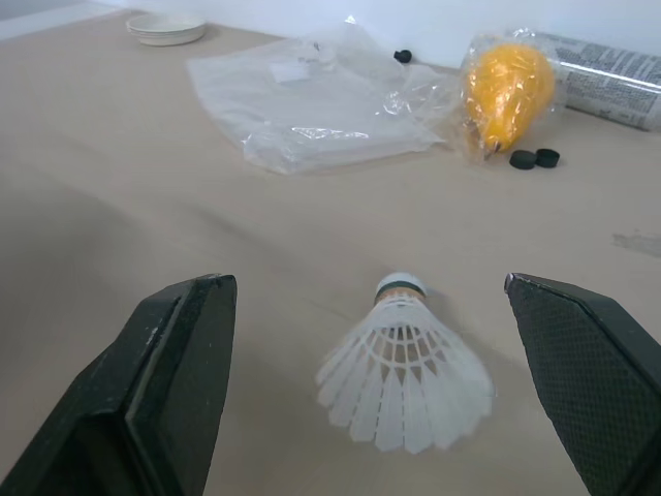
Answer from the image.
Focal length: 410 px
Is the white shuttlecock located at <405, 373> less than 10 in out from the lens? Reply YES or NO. YES.
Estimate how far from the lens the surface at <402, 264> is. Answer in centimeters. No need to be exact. Roughly 24 cm from the viewpoint.
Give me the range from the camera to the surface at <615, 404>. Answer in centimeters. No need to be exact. It's roughly 6 cm from the lens.
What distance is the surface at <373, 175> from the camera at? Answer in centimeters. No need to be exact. Estimated at 31 cm.
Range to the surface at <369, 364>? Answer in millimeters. 182 mm from the camera.
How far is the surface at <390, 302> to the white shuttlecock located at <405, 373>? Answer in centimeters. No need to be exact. Roughly 4 cm.
